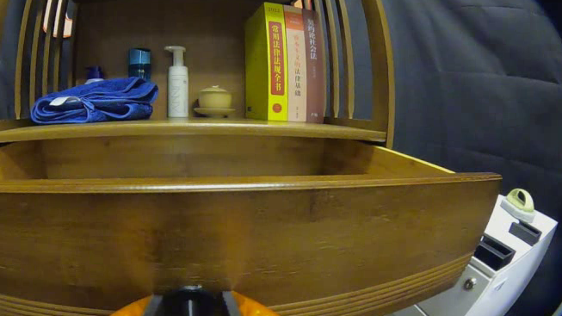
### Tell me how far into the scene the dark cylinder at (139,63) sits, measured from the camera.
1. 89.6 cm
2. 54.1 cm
2

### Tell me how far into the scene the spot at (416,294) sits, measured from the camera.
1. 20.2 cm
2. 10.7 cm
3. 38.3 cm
1

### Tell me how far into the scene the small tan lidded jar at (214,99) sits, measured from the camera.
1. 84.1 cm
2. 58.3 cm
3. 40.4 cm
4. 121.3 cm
2

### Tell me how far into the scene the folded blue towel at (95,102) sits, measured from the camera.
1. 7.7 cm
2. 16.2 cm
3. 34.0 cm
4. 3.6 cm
3

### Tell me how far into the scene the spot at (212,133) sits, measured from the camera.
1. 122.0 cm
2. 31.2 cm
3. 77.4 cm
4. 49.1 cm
2

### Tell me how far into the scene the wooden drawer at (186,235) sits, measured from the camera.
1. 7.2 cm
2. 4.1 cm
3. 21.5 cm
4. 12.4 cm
4

